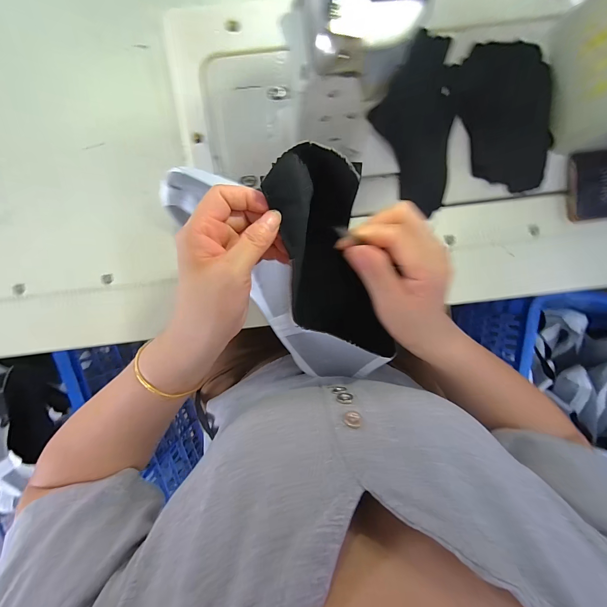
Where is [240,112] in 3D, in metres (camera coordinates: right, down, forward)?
(-0.068, -0.206, 0.316)

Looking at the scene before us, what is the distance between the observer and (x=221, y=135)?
0.322 m

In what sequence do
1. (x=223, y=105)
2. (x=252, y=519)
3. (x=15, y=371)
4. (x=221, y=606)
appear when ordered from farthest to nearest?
(x=15, y=371) > (x=223, y=105) > (x=252, y=519) > (x=221, y=606)

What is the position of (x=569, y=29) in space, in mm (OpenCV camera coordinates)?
(262, -269, 289)

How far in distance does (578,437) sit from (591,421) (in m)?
0.560

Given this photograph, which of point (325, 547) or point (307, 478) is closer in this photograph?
point (325, 547)

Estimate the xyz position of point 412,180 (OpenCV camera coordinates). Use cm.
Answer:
(12.8, -14.4, 34.4)

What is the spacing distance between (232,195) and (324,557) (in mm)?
226

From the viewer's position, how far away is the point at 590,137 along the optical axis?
29.8cm

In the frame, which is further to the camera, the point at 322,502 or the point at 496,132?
the point at 496,132

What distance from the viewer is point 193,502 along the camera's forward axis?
181 millimetres

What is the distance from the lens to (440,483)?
173mm

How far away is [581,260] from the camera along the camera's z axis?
0.431 metres

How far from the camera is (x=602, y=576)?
149 mm

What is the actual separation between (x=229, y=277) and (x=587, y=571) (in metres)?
0.253

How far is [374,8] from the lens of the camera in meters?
0.152

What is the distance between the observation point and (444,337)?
253 millimetres

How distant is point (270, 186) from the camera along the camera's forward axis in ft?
0.686

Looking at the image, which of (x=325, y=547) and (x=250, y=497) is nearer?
(x=325, y=547)

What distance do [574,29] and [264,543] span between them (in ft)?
1.643

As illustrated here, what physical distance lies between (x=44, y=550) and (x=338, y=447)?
0.653 feet

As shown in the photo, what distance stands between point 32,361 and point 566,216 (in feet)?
2.644

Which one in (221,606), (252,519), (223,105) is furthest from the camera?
(223,105)
